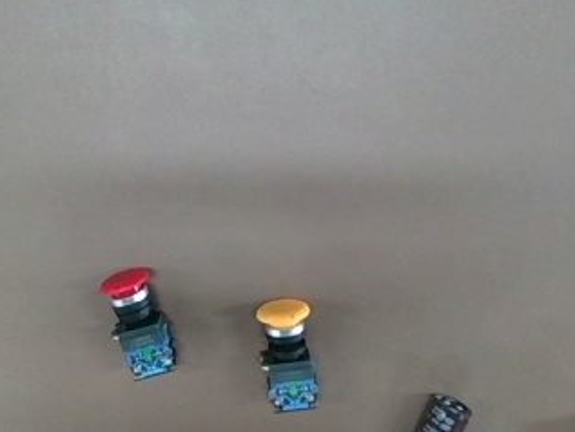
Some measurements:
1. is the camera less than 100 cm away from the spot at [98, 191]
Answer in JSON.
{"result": true}
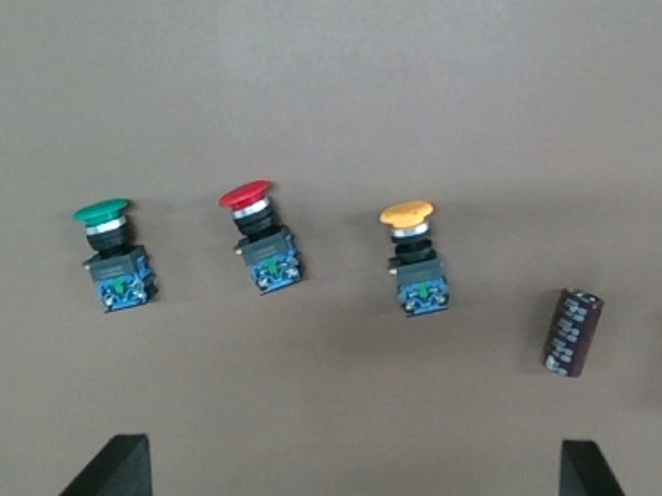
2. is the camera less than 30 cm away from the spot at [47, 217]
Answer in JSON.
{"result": false}
